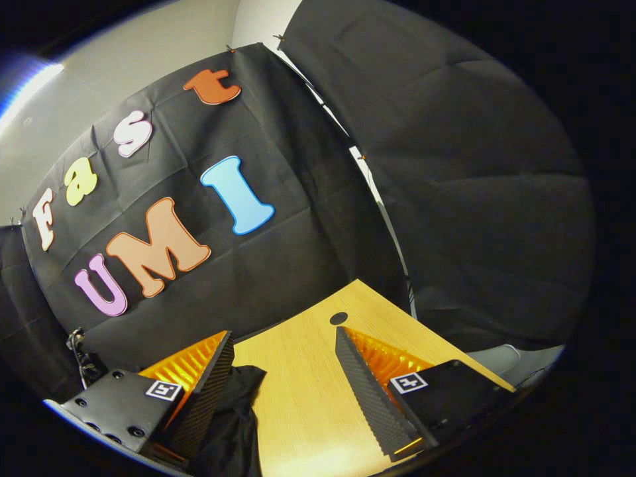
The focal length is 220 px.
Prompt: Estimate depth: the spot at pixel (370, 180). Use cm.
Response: 90.9 centimetres

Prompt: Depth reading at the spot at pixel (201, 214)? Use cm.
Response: 69.1 centimetres

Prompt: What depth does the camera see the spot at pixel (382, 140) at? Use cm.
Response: 74.5 centimetres

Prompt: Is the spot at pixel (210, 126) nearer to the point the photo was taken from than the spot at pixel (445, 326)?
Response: Yes

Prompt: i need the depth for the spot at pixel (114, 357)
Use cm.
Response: 54.4 centimetres

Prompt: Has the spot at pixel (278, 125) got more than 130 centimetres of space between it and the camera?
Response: No

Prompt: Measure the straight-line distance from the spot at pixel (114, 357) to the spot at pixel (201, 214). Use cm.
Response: 94.8 centimetres

